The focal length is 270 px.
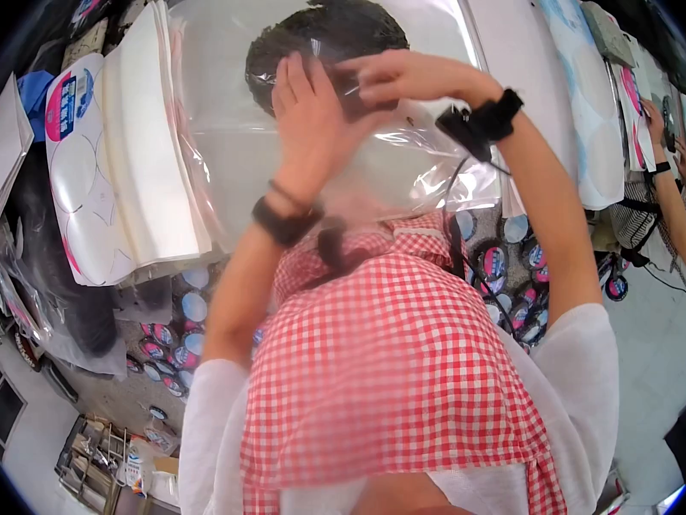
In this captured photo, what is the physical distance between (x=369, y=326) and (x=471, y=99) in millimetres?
212

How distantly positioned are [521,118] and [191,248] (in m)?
0.470

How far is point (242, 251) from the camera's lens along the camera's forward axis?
26.3 centimetres

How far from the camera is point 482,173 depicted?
1.095ft

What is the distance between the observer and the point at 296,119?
0.249m

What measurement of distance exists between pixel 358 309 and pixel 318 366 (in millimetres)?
53

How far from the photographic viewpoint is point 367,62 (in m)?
0.216

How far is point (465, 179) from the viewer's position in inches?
13.41

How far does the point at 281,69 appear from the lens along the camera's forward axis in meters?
0.237

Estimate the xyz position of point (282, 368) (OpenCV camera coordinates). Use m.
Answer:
(-0.045, 0.082, 0.180)

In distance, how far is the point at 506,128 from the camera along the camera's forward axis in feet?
0.598

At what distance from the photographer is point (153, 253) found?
14.58 inches

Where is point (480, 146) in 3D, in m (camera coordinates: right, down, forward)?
(0.144, -0.118, 0.234)

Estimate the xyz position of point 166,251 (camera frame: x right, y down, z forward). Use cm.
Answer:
(-29.6, -1.1, 37.3)

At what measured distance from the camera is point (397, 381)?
5.99 inches

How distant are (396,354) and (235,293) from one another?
0.180 meters

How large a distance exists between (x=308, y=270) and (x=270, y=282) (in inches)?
2.55
